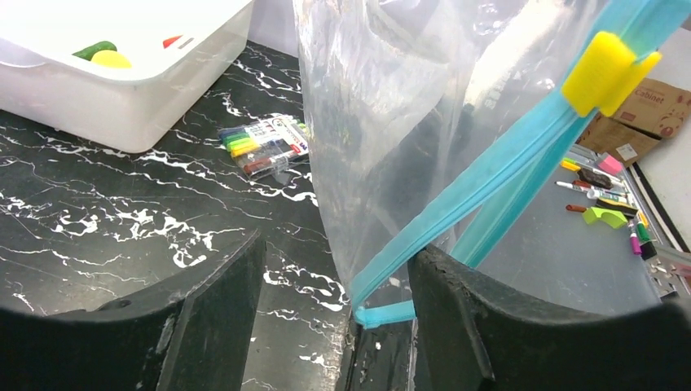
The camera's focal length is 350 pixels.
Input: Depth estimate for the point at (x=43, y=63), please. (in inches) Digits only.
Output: 14.2
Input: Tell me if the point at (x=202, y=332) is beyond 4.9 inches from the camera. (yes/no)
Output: No.
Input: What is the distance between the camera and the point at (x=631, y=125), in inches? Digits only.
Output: 96.1
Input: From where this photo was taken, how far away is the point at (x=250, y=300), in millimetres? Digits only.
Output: 130
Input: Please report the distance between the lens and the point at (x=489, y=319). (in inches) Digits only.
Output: 2.7
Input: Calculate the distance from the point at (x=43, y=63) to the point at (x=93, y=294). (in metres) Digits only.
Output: 0.243
